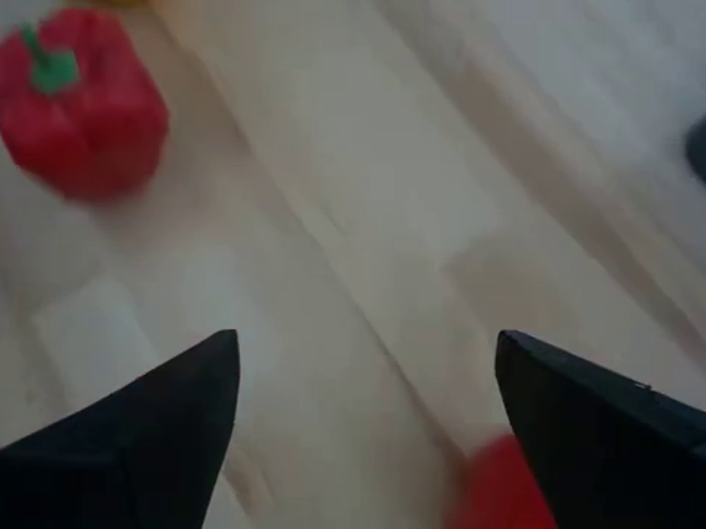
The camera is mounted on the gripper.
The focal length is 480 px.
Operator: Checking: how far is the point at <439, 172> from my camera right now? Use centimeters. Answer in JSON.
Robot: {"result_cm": 25.9}
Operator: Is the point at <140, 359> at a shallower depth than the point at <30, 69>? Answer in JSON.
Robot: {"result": false}
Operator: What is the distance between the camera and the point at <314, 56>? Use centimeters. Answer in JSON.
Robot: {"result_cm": 27.1}
